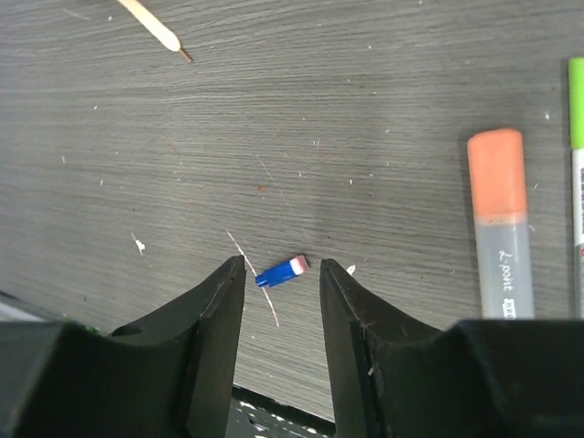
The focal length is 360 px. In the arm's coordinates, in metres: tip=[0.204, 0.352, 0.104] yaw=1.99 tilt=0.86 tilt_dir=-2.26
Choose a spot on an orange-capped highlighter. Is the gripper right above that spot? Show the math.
Orange-capped highlighter: at (495, 151)
Going straight down, the gripper lands at: (349, 235)
Offset right in the image ~ 0.078 m
Offset up in the image ~ 0.050 m
Image right, in the arm's axes = (cos(yaw), sin(yaw)) = (cos(1.99), sin(1.99)) = (-0.407, 0.913)
Image up, in the arm's axes = (-sin(yaw), cos(yaw)) = (-0.913, -0.407)
Move = offset right * image right + offset up * image up = 0.078 * (-0.407, 0.913) + 0.050 * (-0.913, -0.407) = (-0.077, 0.051) m
New position = tip + move = (0.204, 0.352) + (-0.077, 0.051) = (0.127, 0.403) m
Length of the move = sqrt((-0.077)**2 + 0.051**2) = 0.092 m
Lined up (within 0.02 m)? 0.092 >= 0.02, so no
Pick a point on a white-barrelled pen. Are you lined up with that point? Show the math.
White-barrelled pen: at (165, 36)
Going straight down, the gripper lands at: (349, 235)
Offset right in the image ~ -0.142 m
Offset up in the image ~ 0.142 m
Image right, in the arm's axes = (cos(yaw), sin(yaw)) = (cos(1.99), sin(1.99)) = (-0.407, 0.913)
Image up, in the arm's axes = (-sin(yaw), cos(yaw)) = (-0.913, -0.407)
Move = offset right * image right + offset up * image up = -0.142 * (-0.407, 0.913) + 0.142 * (-0.913, -0.407) = (-0.072, -0.187) m
New position = tip + move = (0.204, 0.352) + (-0.072, -0.187) = (0.132, 0.165) m
Length of the move = sqrt((-0.072)**2 + (-0.187)**2) = 0.200 m
Lined up (within 0.02 m)? 0.200 >= 0.02, so no
